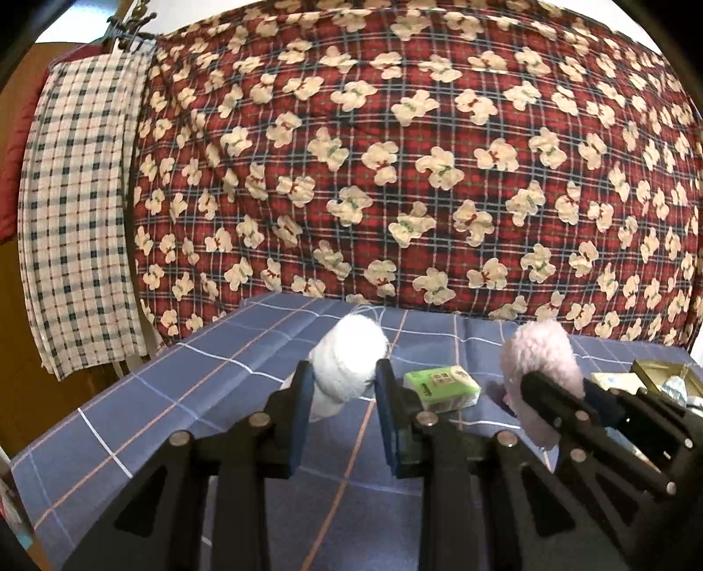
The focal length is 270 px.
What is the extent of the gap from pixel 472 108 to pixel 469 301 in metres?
0.340

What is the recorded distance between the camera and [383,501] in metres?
0.147

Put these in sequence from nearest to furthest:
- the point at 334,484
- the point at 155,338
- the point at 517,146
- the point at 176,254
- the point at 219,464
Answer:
1. the point at 219,464
2. the point at 334,484
3. the point at 517,146
4. the point at 176,254
5. the point at 155,338

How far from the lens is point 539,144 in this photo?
300 millimetres

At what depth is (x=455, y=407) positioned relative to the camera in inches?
9.18

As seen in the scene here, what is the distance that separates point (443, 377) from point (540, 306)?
1.054ft

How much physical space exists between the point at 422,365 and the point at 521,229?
0.289m

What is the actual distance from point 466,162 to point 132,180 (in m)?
0.842

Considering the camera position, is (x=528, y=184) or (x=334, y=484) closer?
(x=334, y=484)

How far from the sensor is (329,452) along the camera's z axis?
0.191 metres

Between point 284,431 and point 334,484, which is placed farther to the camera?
point 334,484

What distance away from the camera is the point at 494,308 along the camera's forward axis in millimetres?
437

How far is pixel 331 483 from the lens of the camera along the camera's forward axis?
6.39 inches

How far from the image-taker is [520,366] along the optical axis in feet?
0.390

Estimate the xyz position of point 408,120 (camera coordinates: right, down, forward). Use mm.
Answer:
(105, -291, 354)

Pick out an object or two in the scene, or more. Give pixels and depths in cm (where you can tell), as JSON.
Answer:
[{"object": "checked cloth", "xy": [75, 220]}, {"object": "blue checked bedsheet", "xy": [176, 395], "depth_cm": 22.8}, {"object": "red bear-print quilt", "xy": [396, 154], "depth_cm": 38.4}, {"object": "white rolled cloth", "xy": [349, 363], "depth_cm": 10.8}, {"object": "green tissue pack", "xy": [442, 387], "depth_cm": 23.6}]

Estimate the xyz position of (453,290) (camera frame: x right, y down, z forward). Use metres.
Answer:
(0.192, -0.018, 0.444)

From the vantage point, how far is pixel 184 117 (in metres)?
0.466
